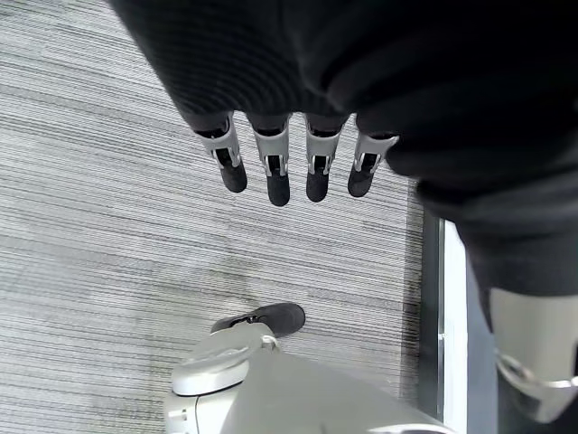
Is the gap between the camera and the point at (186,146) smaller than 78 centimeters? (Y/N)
Y.
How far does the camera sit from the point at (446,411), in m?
0.428
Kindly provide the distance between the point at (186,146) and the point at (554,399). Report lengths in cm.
58.0
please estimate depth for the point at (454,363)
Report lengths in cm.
43.7
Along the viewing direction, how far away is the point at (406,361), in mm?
552
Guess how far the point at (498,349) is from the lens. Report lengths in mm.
83
